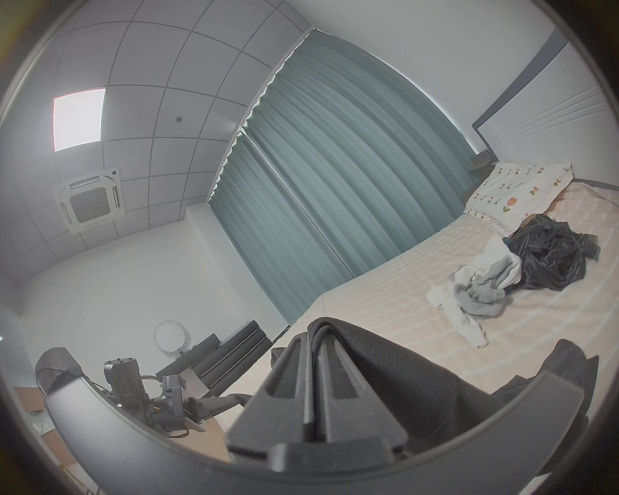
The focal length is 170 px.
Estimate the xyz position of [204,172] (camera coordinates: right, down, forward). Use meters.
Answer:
(-1.717, -1.237, 2.333)

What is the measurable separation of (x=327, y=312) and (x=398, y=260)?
2.153 feet

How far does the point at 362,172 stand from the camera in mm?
1490

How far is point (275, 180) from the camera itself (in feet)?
6.638

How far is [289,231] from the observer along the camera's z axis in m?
2.172

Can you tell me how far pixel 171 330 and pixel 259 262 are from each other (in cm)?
176.2

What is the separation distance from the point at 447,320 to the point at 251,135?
2.672 metres

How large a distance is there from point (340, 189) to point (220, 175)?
2.204 metres

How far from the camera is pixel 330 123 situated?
1.461 m

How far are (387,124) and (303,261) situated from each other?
1.816m

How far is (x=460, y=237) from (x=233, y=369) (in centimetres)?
281.2

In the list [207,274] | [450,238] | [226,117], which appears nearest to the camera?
[450,238]

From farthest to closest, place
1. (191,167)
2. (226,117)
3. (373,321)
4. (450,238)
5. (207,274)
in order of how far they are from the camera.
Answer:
(207,274), (191,167), (226,117), (450,238), (373,321)

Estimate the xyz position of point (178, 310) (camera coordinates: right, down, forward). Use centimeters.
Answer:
(-201.5, 97.3, 207.9)

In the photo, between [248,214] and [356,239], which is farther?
[248,214]

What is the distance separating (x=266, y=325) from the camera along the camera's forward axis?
259.4cm

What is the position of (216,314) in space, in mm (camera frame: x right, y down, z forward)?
(-1526, 1104, 2434)

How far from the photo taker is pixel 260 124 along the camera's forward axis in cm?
186.1

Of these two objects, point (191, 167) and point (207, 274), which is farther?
point (207, 274)

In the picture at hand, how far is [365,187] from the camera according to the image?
5.013ft

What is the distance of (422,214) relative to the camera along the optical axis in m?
1.336

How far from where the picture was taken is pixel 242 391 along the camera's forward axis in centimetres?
72.6

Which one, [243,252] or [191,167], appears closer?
[191,167]
